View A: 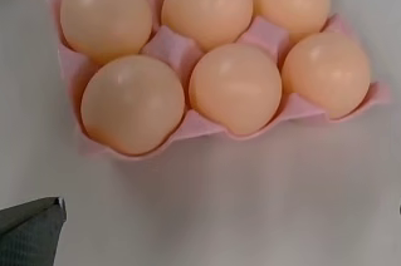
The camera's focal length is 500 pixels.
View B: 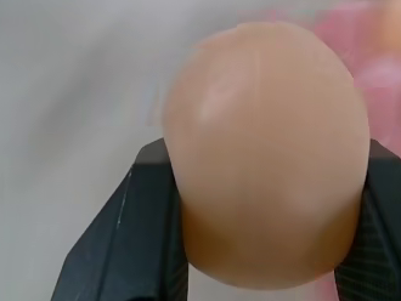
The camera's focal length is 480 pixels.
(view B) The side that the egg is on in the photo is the right.
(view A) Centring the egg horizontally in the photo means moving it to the left.
